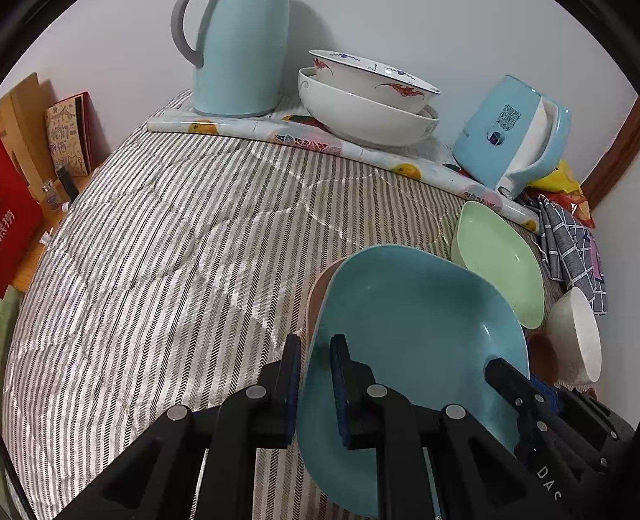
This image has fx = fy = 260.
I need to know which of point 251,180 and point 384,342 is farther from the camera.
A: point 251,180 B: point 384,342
A: point 251,180
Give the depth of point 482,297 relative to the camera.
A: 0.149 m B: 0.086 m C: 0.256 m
A: 0.149 m
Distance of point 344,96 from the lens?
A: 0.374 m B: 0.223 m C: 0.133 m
B: 0.223 m
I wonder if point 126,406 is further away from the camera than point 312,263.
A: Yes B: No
B: No
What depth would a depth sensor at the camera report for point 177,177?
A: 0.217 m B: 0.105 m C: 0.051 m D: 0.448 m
A: 0.217 m
